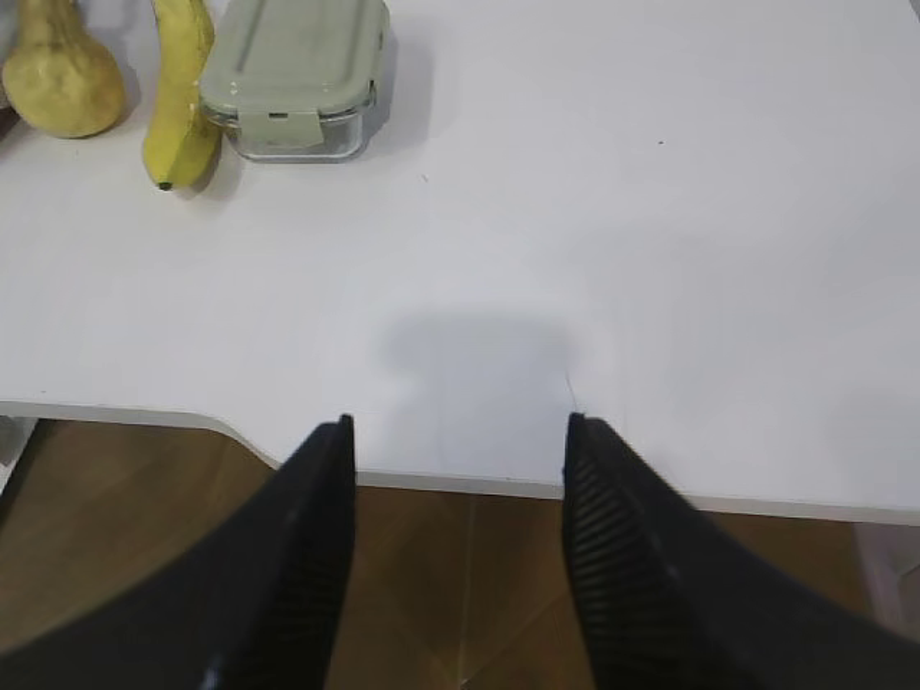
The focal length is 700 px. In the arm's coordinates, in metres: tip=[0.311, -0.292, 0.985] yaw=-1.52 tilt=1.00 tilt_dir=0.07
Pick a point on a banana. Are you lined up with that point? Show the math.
Banana: pixel (180, 144)
Spot straight below the gripper: (460, 647)
Offset right in the image ~ -0.162 m
Offset up in the image ~ 0.273 m
Image right, in the arm's axes = (cos(yaw), sin(yaw)) = (cos(-1.52), sin(-1.52)) = (0.051, -0.999)
Image up, in the arm's axes = (-sin(yaw), cos(yaw)) = (0.999, 0.051)
Move = offset right * image right + offset up * image up = -0.162 * (0.051, -0.999) + 0.273 * (0.999, 0.051) = (0.264, 0.176) m
New position = tip + move = (0.311, -0.292) + (0.264, 0.176) = (0.575, -0.116) m
Distance to move = sqrt(0.264**2 + 0.176**2) = 0.317 m
Lined up (within 0.02 m)? 0.317 >= 0.02, so no
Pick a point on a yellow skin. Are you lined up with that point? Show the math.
Yellow skin: pixel (62, 78)
Spot straight below the gripper: (460, 647)
Offset right in the image ~ -0.239 m
Offset up in the image ~ 0.320 m
Image right, in the arm's axes = (cos(yaw), sin(yaw)) = (cos(-1.52), sin(-1.52)) = (0.051, -0.999)
Image up, in the arm's axes = (-sin(yaw), cos(yaw)) = (0.999, 0.051)
Move = offset right * image right + offset up * image up = -0.239 * (0.051, -0.999) + 0.320 * (0.999, 0.051) = (0.307, 0.255) m
New position = tip + move = (0.311, -0.292) + (0.307, 0.255) = (0.618, -0.037) m
Distance to move = sqrt(0.307**2 + 0.255**2) = 0.399 m
Lined up (within 0.02 m)? 0.399 >= 0.02, so no
